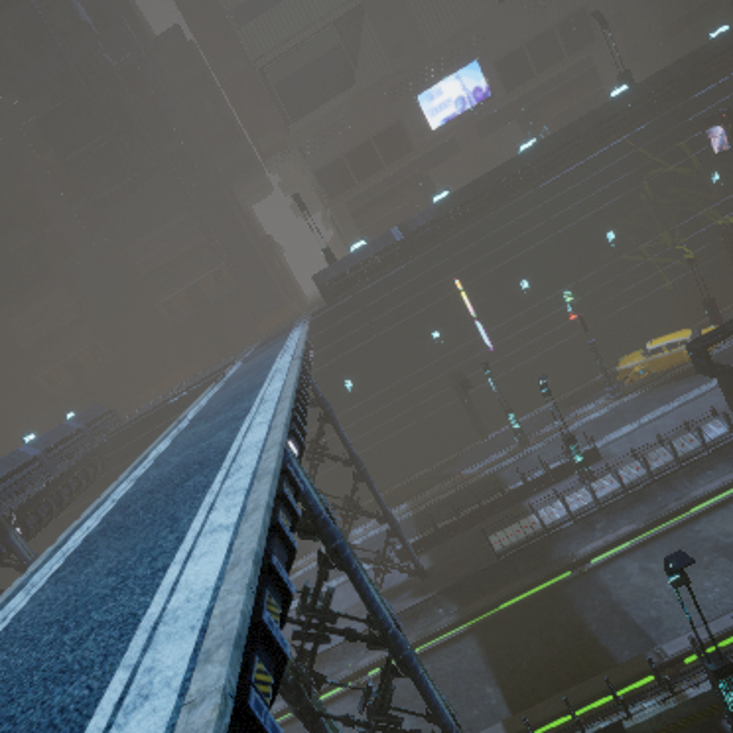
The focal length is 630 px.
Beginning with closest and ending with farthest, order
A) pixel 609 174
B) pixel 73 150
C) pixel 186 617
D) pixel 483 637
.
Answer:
1. pixel 186 617
2. pixel 483 637
3. pixel 609 174
4. pixel 73 150

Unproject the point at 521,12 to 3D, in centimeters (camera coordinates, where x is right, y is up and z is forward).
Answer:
(1145, 2614, 5219)

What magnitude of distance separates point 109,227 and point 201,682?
175 ft

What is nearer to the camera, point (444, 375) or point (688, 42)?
point (444, 375)

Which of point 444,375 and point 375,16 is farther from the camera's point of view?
point 375,16

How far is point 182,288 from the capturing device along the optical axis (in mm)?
51410

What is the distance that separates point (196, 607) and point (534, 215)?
37518 millimetres

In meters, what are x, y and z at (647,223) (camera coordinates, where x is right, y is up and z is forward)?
(16.53, 8.14, 39.83)

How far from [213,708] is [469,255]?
37.4 m

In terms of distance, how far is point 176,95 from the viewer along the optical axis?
5348 centimetres

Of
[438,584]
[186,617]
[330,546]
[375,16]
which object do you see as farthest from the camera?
[375,16]

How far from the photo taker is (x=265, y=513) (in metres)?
6.10

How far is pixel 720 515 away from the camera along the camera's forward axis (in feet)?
78.4

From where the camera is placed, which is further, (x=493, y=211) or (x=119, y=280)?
(x=119, y=280)

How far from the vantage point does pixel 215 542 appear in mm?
6060

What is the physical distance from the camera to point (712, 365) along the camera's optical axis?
2695 centimetres

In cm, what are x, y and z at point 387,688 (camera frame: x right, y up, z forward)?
(46, -719, 1324)

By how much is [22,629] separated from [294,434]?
26.9ft

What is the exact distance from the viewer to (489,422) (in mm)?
40717

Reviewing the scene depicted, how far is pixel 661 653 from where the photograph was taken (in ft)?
59.2

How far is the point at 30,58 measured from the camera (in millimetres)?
46443

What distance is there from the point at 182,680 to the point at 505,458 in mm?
33479

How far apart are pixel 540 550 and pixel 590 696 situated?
8597 millimetres
